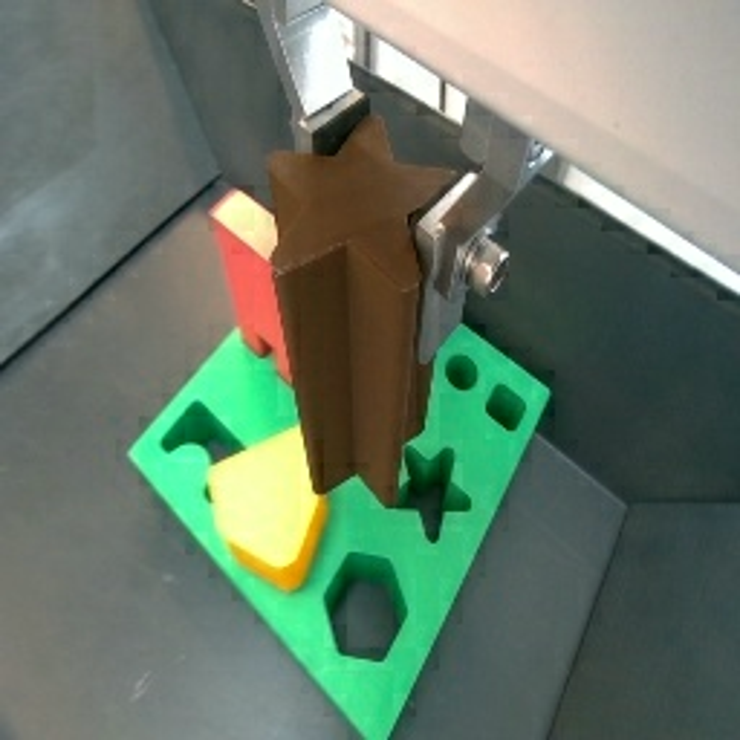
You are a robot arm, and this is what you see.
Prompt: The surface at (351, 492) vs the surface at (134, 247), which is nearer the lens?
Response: The surface at (351, 492), it seems.

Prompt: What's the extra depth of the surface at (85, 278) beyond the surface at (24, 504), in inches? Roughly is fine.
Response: 4 inches.

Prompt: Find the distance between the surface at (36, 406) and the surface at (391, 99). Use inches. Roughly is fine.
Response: I'd say 15 inches.

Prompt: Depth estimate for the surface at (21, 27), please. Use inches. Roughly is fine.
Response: 17 inches or so.

